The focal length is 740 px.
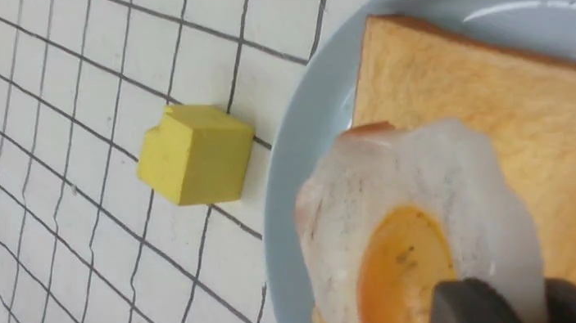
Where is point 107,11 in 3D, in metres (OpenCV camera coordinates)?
(-0.103, -0.086, 0.417)

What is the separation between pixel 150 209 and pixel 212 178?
8.2 centimetres

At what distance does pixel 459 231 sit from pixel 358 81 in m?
0.131

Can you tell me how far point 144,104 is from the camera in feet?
1.279

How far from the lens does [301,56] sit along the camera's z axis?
0.303 m

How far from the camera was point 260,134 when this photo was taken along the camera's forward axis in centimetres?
32.3

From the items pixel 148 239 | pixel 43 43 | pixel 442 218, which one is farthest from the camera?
pixel 43 43

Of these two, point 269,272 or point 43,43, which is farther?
point 43,43

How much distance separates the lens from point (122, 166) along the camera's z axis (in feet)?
1.339

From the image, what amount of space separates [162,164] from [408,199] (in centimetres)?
18.6

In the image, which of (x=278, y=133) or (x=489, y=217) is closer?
(x=489, y=217)

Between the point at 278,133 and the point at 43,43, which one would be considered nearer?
the point at 278,133

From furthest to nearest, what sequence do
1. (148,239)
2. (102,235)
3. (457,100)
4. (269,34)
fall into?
(102,235) → (148,239) → (269,34) → (457,100)

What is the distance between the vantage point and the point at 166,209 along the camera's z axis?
1.237 feet

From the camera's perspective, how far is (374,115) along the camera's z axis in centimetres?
25.2

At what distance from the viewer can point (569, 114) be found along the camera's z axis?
204 mm

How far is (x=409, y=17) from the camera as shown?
0.826 ft

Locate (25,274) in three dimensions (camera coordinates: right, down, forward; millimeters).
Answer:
(-182, 79, 502)

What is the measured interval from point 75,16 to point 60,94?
0.168ft

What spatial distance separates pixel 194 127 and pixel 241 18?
58 millimetres

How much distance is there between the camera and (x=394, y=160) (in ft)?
0.501

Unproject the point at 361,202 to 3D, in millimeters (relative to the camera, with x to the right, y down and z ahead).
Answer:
(16, 9, 163)
